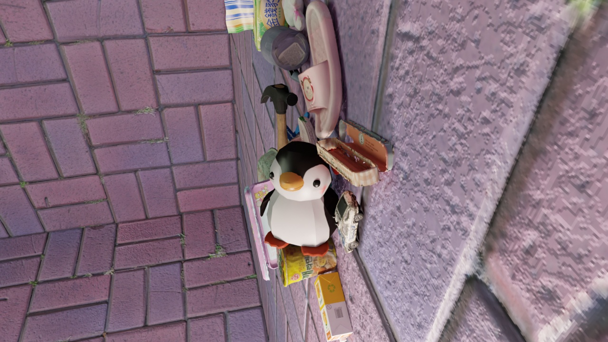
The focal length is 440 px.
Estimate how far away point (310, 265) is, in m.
0.820
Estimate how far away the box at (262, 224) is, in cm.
101.3
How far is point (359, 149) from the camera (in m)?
0.577
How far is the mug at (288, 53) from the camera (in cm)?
90.2
